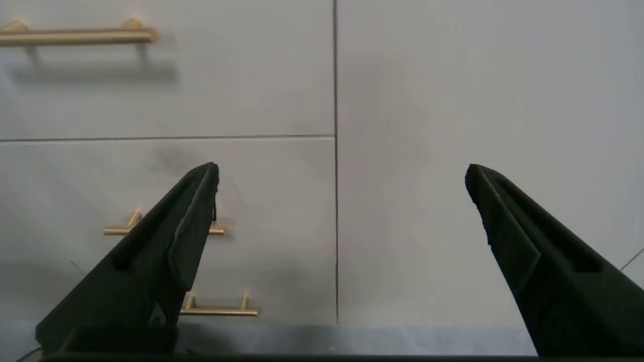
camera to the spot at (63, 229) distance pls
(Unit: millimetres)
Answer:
Around 463mm.
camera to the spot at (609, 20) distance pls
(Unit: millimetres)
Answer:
Around 263mm.
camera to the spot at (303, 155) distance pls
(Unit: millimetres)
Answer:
Around 368mm.
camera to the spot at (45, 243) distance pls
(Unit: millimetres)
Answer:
Around 491mm.
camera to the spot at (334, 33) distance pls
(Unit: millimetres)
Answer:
Around 273mm.
